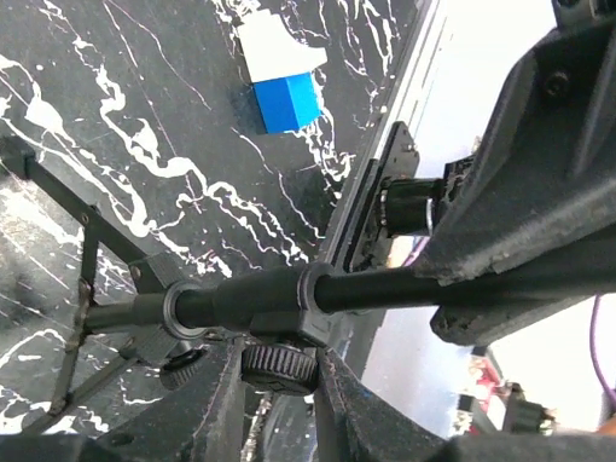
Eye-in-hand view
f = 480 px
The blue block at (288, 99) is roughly 43mm across.
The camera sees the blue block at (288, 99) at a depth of 345mm.
